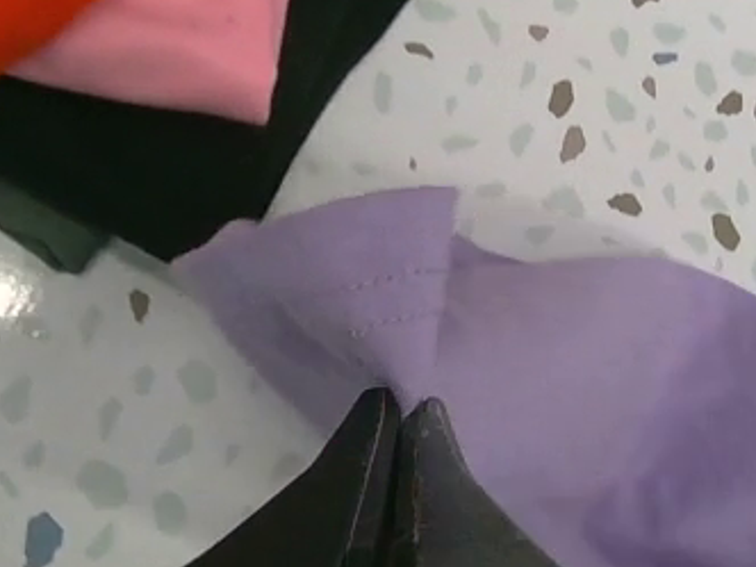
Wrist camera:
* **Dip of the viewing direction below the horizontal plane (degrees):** 70
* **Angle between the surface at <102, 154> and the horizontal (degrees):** 7
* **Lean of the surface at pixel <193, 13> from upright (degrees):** 79
